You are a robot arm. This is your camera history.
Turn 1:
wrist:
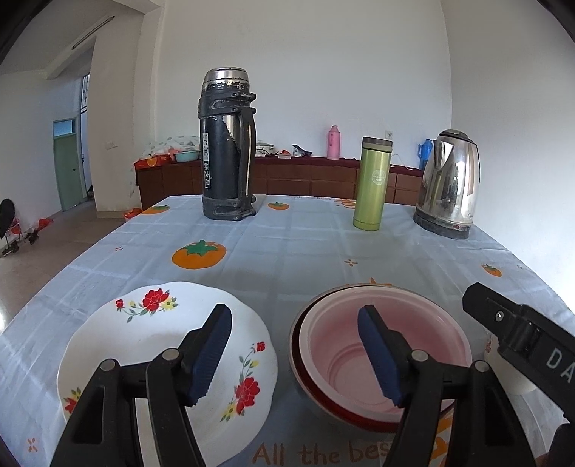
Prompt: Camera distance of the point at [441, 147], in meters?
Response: 0.404 m

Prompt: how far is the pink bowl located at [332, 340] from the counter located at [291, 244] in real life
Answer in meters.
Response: 0.236 m

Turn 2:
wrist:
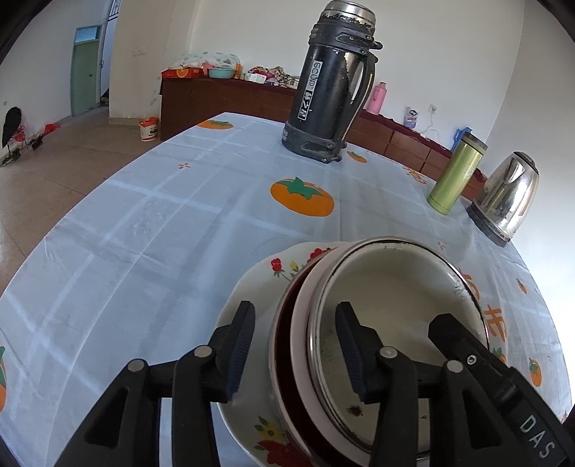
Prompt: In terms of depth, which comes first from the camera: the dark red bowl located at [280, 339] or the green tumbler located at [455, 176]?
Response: The dark red bowl

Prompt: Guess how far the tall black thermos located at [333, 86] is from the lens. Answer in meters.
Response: 0.345 m

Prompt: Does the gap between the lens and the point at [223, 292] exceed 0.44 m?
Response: No

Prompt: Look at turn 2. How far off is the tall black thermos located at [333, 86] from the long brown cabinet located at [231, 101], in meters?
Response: 1.974 m

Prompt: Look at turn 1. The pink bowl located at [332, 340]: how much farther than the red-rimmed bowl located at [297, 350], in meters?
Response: 0.034 m

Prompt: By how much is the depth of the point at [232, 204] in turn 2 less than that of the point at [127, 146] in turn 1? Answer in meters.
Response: 2.242 m

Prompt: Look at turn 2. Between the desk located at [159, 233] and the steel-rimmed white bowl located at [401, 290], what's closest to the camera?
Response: The steel-rimmed white bowl

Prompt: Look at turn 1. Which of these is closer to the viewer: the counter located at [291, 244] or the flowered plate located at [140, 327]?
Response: The flowered plate

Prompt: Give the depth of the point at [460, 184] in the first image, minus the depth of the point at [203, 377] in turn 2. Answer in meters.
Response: 0.350 m

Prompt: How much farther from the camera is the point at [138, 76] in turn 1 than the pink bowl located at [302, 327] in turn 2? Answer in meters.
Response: 2.011 m

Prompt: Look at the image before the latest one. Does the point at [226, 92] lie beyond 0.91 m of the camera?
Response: No

